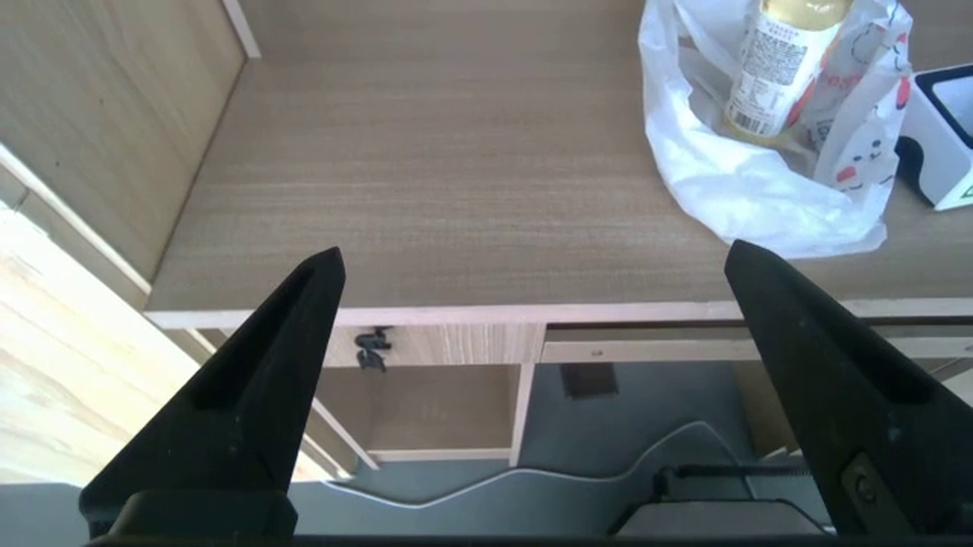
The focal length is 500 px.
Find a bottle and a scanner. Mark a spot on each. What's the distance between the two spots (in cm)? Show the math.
Bottle: at (783, 61), depth ≈ 40.0 cm
Scanner: at (943, 152), depth ≈ 40.4 cm
Gap in the image plane ≈ 15.0 cm
Depth gap = 40.4 − 40.0 = 0.4 cm
Distance = √(gap in the image plane² + depth gap²) = √(15.0² + 0.4²) = 15.0 cm
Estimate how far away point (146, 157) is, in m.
0.378
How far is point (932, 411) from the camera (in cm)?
7.5
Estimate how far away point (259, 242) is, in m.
0.401
